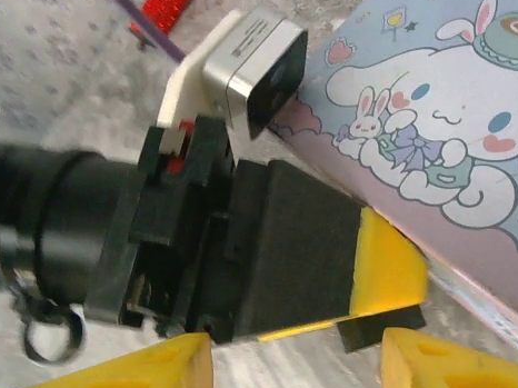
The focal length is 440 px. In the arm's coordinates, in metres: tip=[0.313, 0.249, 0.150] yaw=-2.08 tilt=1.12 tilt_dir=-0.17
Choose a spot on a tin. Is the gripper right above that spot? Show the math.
Tin: at (514, 133)
Going straight down, the gripper lands at: (372, 374)
Offset right in the picture ≈ 0.053 m
Offset up in the picture ≈ 0.064 m
Picture right, in the arm's axes = (cos(yaw), sin(yaw)) = (cos(-2.08), sin(-2.08)) = (-0.487, -0.873)
Picture up, in the arm's axes = (-sin(yaw), cos(yaw)) = (0.873, -0.487)
Move = offset right × picture right + offset up × picture up = 0.053 × (-0.487, -0.873) + 0.064 × (0.873, -0.487) = (0.030, -0.077) m
Target = tip + move = (0.313, 0.249) + (0.030, -0.077) = (0.343, 0.172) m
Distance to move = √(0.030² + (-0.077)²) = 0.083 m
Lined up (within 0.02 m)? 0.083 ≥ 0.02, so no
